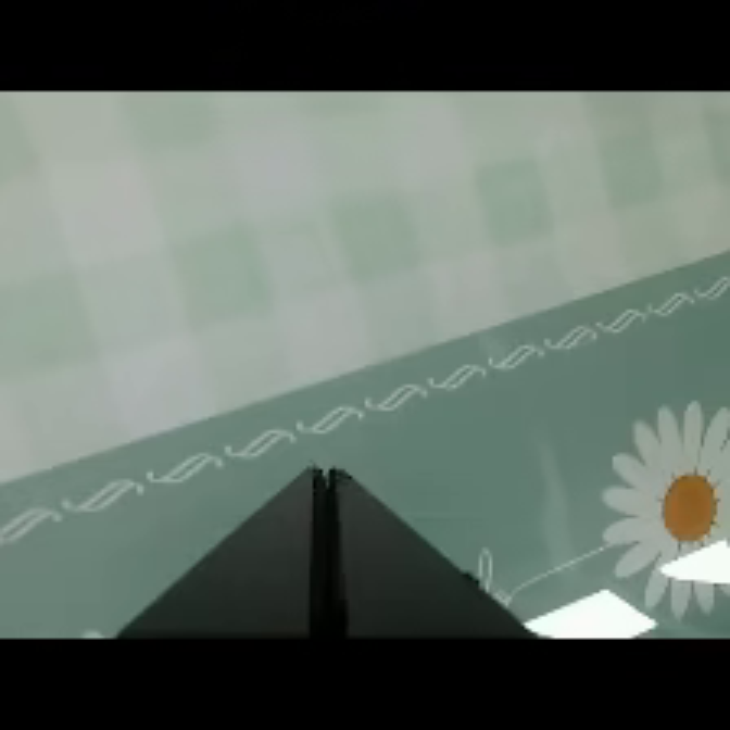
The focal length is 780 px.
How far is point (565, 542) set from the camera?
0.397 meters

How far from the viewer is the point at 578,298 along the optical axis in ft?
1.332

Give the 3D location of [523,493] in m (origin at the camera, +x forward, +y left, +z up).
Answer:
(0.389, -0.091, -0.058)

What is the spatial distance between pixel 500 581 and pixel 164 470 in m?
0.173

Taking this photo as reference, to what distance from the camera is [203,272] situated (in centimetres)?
33.8

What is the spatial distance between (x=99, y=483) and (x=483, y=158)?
0.240 m

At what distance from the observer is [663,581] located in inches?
16.48

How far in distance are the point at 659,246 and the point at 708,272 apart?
0.119 feet

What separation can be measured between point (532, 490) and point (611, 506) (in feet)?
0.160

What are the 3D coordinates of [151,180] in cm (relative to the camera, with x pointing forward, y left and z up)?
(33.2, 8.0, 8.4)

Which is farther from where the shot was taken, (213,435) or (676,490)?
(676,490)

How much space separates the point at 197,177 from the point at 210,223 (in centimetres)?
2.0

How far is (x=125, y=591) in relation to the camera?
321mm

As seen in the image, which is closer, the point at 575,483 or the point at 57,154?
the point at 57,154

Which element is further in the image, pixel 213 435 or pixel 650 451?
pixel 650 451

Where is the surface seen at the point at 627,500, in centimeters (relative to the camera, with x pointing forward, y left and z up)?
(41.1, -15.1, -6.4)

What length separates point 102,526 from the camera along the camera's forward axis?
0.318 m

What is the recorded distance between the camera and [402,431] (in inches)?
14.47

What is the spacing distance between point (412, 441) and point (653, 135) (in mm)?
222

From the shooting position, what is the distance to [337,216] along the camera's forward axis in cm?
36.1

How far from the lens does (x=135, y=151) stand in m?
0.331
